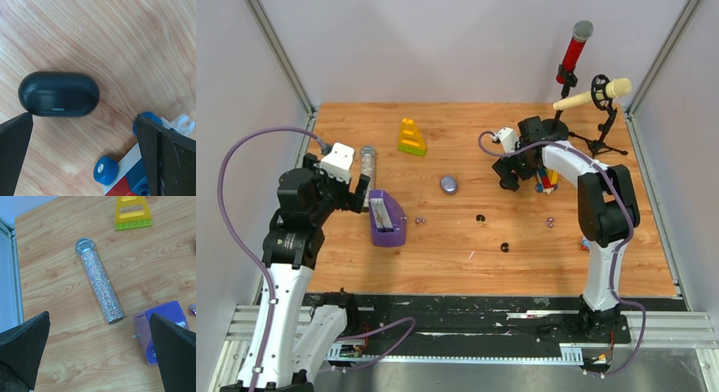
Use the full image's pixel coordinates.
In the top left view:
Operator: hmm, the closed black pebble-shaped charging case @ x=59, y=93... left of my hand or right?
Robot: left
Operator: Along the approach axis only, how far from the fingertips to the closed black pebble-shaped charging case @ x=59, y=93? In cm, please.
Robot: 1.0cm
